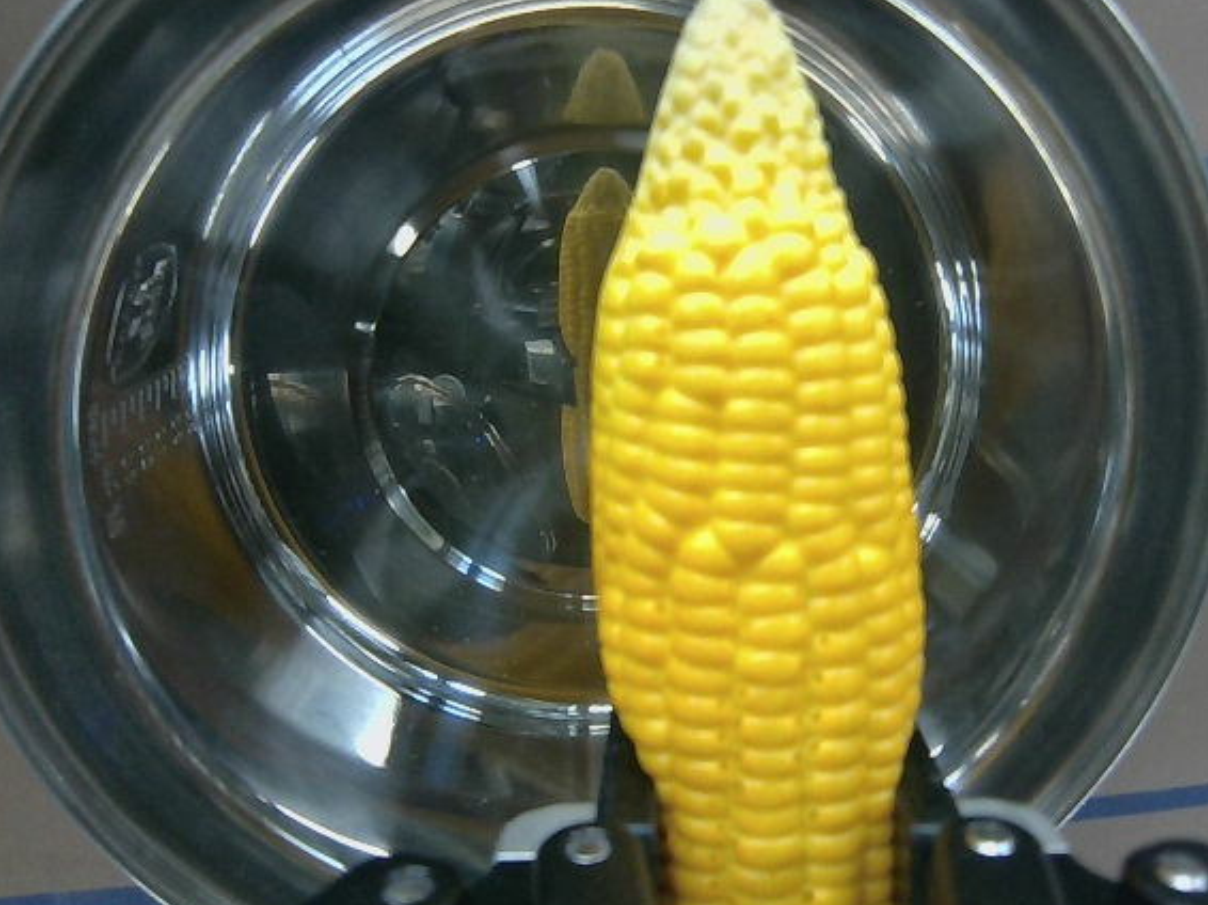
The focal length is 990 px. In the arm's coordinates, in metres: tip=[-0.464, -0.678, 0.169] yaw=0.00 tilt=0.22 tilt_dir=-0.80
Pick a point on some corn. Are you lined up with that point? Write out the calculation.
Corn: pixel (756, 549)
Going straight down, the gripper lands at: (648, 474)
Gap right in the image ≈ -0.008 m, after correcting for the viewing angle (in raw pixels, the point is right of the landing spot)
Gap up in the image ≈ 0.051 m, after correcting for the viewing angle (in raw pixels, the point is below the landing spot)
Image right, in the arm's axes = (cos(yaw), sin(yaw)) = (cos(0.00), sin(0.00)) = (1.000, 0.000)
Image up, in the arm's axes = (-sin(yaw), cos(yaw)) = (0.000, 1.000)
Move = gap right · image right + gap up · image up = -0.008 · (1.000, 0.000) + 0.051 · (0.000, 1.000) = (-0.008, 0.051) m
Goal = tip + move = (-0.464, -0.678) + (-0.008, 0.051) = (-0.472, -0.627) m
Distance to move = √((-0.008)² + 0.051²) = 0.052 m
Lined up (within 0.02 m)? 0.052 ≥ 0.02, so no
